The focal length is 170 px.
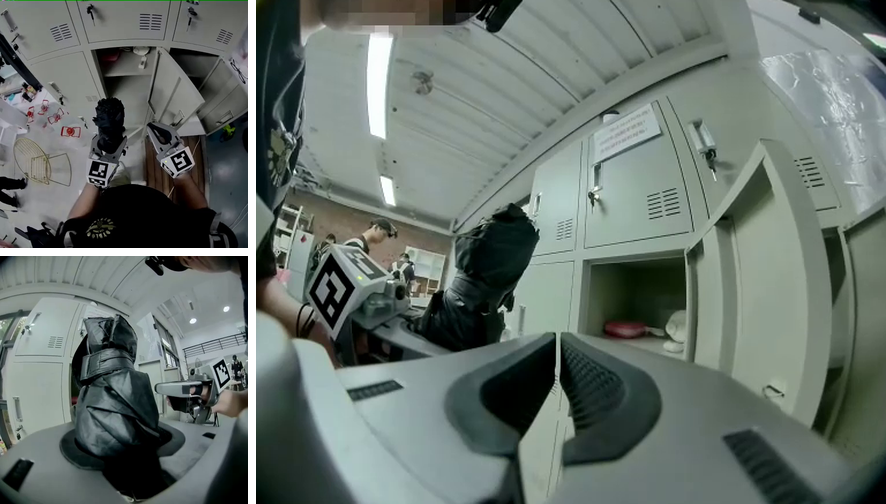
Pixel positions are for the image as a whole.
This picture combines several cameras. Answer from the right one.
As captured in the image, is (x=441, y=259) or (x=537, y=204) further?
(x=441, y=259)

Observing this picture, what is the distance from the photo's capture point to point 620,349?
0.087m

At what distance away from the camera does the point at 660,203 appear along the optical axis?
345mm

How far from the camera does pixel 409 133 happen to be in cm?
139.8

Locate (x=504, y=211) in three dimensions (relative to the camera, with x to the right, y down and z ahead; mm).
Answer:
(-72, -44, 178)

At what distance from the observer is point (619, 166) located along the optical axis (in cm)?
44.2

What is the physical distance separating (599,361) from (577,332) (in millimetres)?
369

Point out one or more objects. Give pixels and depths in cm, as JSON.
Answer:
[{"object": "umbrella", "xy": [486, 265], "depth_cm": 16.5}]

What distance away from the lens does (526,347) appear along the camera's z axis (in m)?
0.085

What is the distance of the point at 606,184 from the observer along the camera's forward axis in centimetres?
46.4

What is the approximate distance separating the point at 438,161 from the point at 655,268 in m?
3.020

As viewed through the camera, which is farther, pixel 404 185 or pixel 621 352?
pixel 404 185

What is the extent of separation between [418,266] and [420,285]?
48.5 centimetres

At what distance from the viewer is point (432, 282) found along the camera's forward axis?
149.09 inches

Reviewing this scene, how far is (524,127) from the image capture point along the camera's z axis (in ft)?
5.253

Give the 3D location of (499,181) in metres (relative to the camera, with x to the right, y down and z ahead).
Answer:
(-1.087, -1.070, 2.393)

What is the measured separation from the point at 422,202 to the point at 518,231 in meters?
4.606

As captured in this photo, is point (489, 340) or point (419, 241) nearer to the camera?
point (489, 340)
